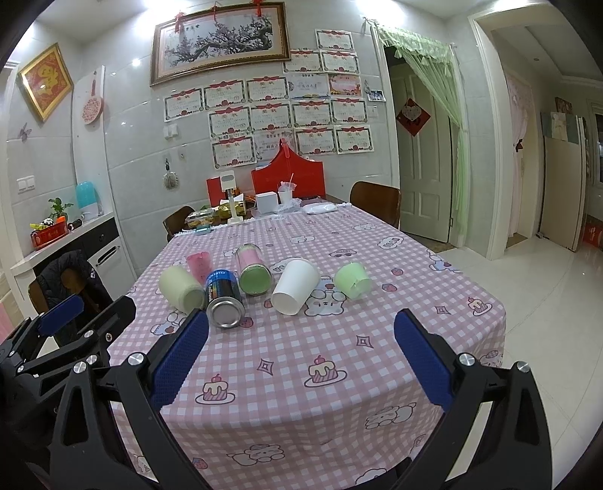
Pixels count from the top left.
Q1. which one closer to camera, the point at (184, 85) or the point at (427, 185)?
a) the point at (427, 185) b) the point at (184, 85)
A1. b

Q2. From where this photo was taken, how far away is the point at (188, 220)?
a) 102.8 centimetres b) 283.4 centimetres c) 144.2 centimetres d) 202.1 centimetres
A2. a

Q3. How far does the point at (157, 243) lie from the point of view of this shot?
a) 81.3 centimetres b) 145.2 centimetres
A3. b

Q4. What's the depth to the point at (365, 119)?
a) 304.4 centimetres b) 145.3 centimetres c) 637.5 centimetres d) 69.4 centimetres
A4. b

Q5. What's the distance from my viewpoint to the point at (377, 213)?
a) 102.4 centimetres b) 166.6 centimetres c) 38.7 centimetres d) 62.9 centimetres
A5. a

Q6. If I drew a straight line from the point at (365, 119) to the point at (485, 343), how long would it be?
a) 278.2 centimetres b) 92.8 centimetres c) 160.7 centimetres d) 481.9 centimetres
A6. c

